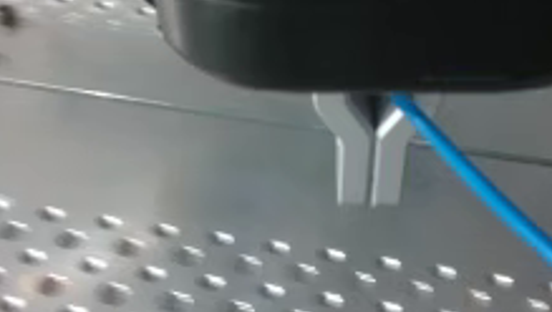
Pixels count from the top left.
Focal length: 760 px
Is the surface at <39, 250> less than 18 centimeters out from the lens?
No.
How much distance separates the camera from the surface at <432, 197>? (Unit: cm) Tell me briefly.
The range from the camera to the surface at <432, 197> is 29.8 centimeters.
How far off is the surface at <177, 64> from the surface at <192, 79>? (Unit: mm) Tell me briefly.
The surface at <177, 64> lies at a distance from the surface at <192, 79> of about 13 millimeters.
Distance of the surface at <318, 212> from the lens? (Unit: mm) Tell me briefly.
The surface at <318, 212> sits 287 millimeters from the camera.
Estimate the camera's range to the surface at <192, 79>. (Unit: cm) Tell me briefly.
Looking through the camera, the surface at <192, 79> is about 34.1 centimeters away.
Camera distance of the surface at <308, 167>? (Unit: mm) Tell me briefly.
From where the picture was taken, the surface at <308, 167> is about 305 millimeters away.
